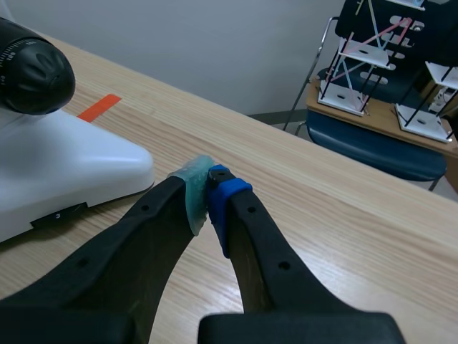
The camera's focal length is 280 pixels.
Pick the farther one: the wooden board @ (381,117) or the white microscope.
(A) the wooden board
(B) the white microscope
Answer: A
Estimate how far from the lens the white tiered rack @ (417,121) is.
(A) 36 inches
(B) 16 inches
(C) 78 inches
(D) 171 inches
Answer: A
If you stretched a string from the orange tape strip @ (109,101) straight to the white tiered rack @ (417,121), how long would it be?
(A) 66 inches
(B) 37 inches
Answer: B
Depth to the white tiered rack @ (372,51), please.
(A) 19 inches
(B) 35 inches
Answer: B
